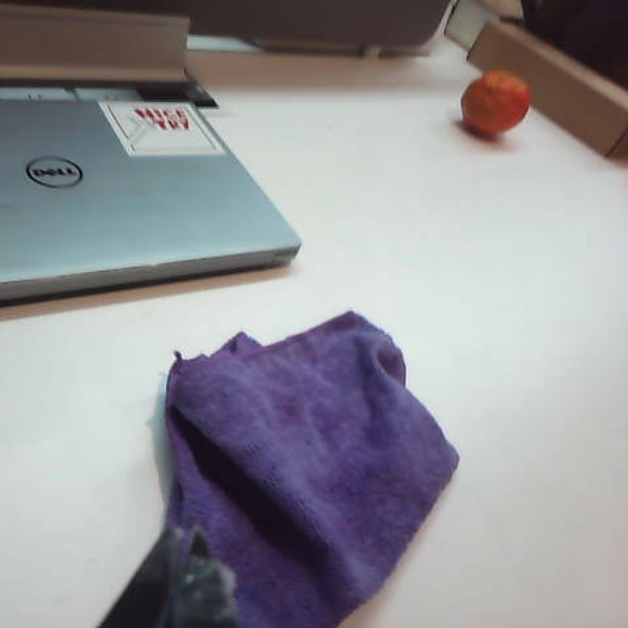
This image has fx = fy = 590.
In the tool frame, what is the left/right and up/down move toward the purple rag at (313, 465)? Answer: right by 1.8 in, down by 5.7 in
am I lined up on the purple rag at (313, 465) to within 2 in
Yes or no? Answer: no
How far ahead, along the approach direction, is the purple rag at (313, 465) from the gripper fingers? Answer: ~6.9 in
